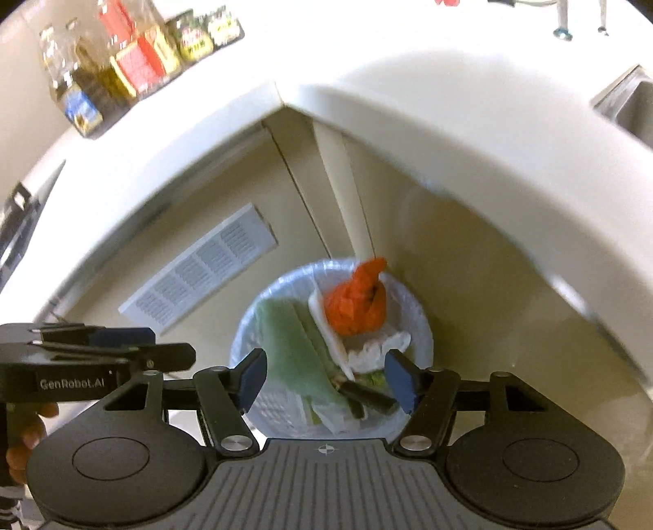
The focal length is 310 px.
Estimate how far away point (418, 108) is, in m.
0.141
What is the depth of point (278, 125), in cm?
30.5
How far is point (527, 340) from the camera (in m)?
0.193
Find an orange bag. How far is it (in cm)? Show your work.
Location: (354, 308)
Edge pixels: (354, 334), (355, 269)
Apparent size = √((355 - 354)² + (334 - 269)²) = 65 px
Actual size ≈ 7.3 cm
Depth = focal length · actual size / apparent size = 310 · 7.3 / 65 = 34.8 cm
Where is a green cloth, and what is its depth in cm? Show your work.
Location: (293, 359)
Edge pixels: (270, 298), (311, 398)
Apparent size = √((311 - 270)² + (398 - 298)²) = 108 px
Actual size ≈ 12.7 cm
Depth = focal length · actual size / apparent size = 310 · 12.7 / 108 = 36.5 cm
